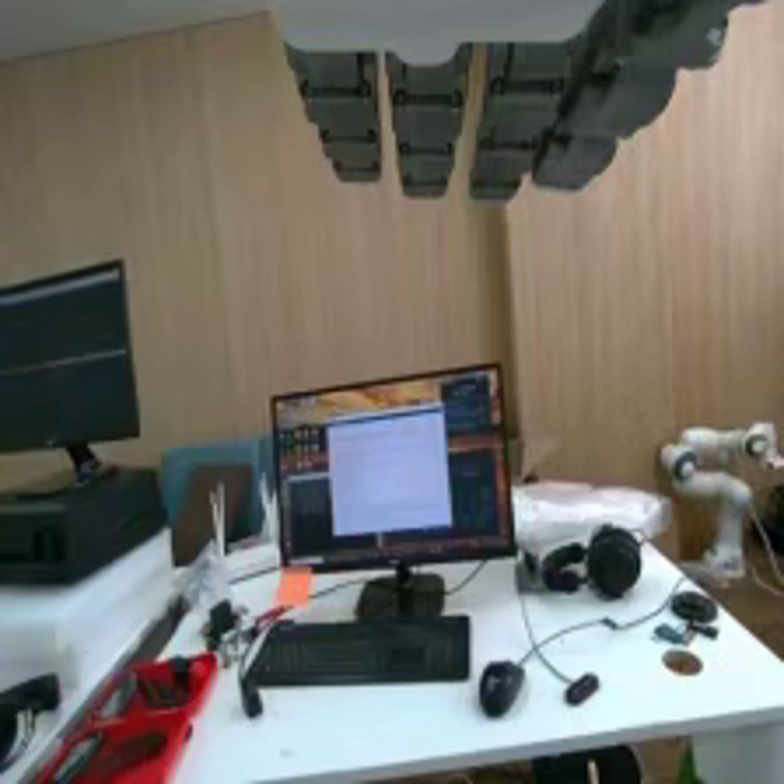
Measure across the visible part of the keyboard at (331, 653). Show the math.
Physical size: about 43.6 cm
Edge pixels: (256, 655), (470, 650)
Size in pixels = sqrt((470 - 256)^2 + (655 - 650)^2) = 214 px
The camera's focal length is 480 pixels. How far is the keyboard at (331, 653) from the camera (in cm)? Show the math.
Distance = focal length * physical size / size in pixels = 480 * 43.6 / 214 = 97.8 cm
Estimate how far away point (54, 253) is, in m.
2.761
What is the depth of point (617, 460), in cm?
254.3
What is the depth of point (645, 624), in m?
0.913
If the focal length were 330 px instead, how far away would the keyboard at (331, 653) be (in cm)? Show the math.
Distance = focal length * physical size / size in pixels = 330 * 43.6 / 214 = 67.2 cm
